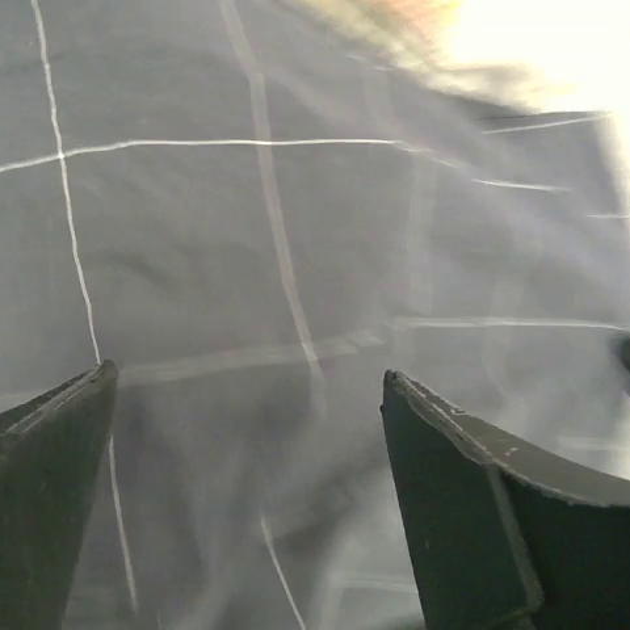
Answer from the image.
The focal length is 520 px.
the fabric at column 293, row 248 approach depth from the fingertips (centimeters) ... 10.3
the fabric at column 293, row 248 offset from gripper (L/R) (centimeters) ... right by 1.6
